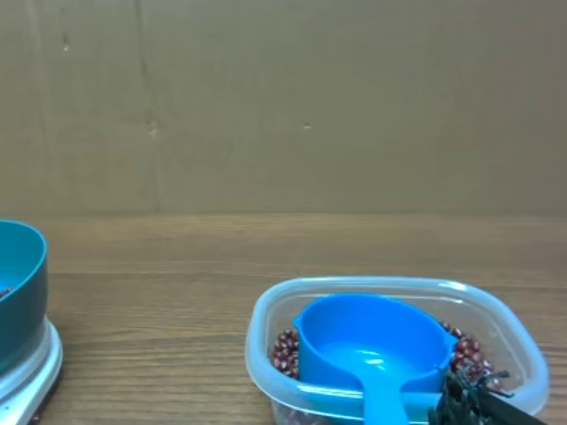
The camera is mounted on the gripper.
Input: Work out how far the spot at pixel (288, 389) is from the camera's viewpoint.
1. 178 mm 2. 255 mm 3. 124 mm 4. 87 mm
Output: 2
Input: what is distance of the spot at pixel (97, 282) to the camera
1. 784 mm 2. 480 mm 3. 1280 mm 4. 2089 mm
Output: 2
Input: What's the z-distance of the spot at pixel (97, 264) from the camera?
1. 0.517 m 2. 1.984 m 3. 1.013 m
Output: 1
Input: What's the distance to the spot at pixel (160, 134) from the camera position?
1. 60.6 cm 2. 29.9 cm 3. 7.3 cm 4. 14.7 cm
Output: 1
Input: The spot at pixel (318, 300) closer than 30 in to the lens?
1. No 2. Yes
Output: 2
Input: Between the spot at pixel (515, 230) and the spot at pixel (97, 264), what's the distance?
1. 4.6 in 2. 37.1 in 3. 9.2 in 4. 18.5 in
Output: 4
